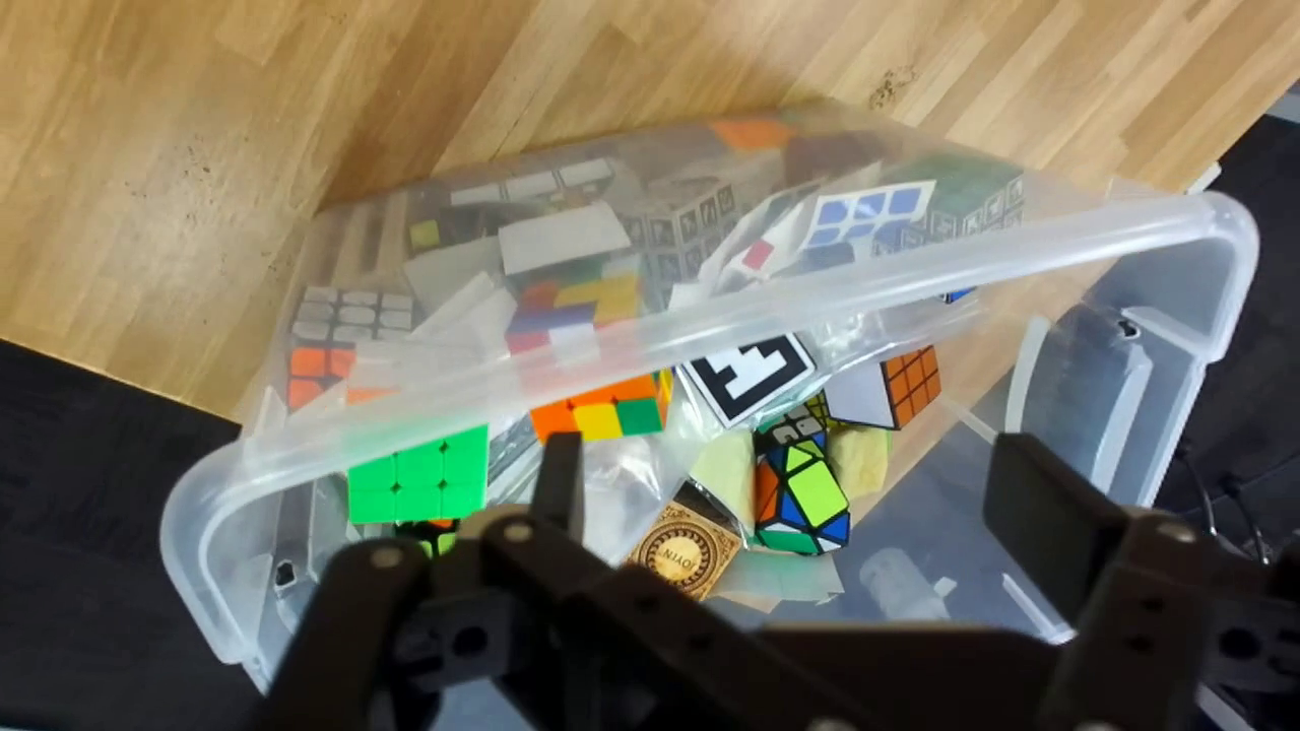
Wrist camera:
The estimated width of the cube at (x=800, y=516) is 0.06 meters.
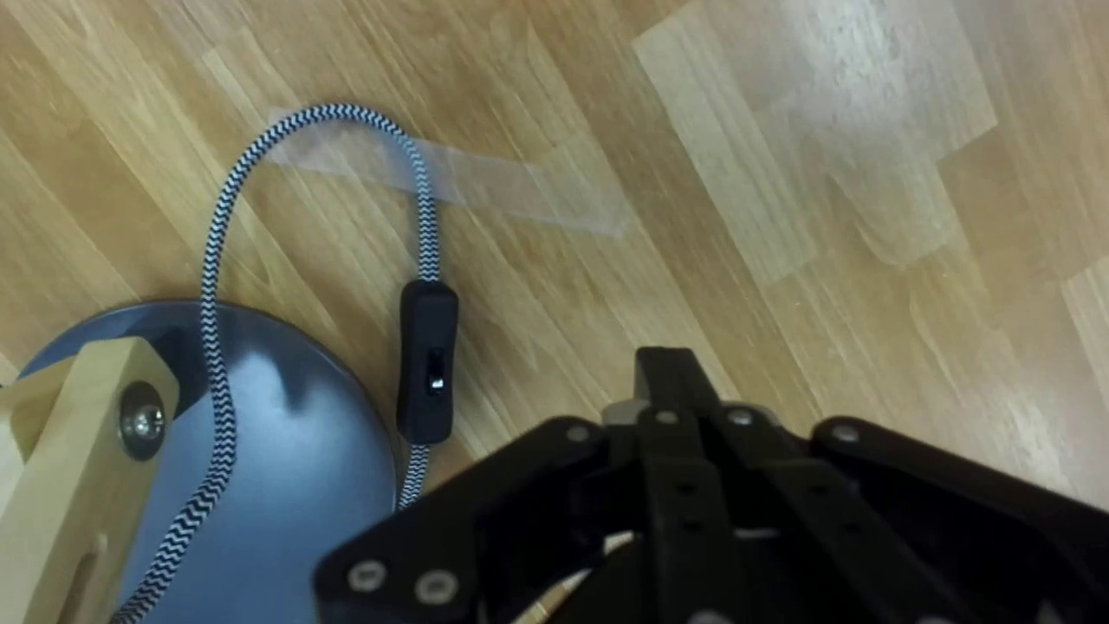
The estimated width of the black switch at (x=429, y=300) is 0.02 meters.
